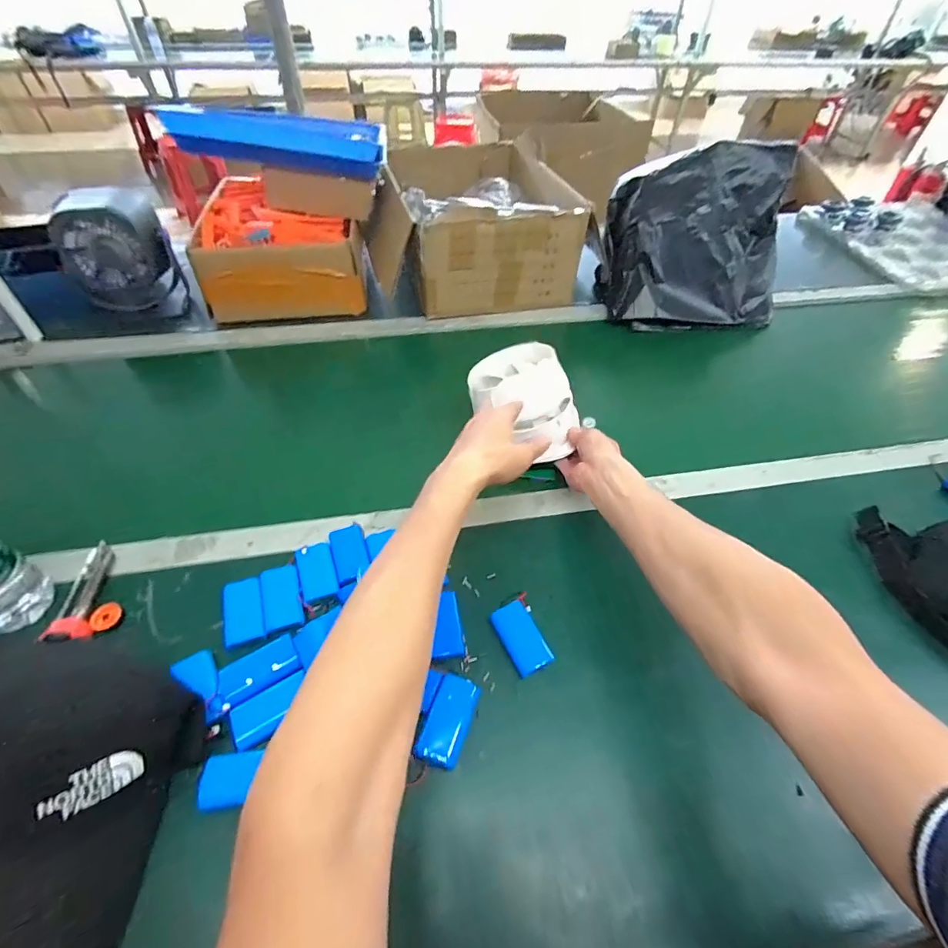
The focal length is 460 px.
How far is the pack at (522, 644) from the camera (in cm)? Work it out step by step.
Opposite edges: (504, 605), (539, 670)
Actual span ≈ 7.3 cm
Span in the image = √((539 - 504)² + (670 - 605)²) = 74 px
Distance from the camera = focal length × actual span / span in the image = 460 × 7.3 / 74 = 45.4 cm
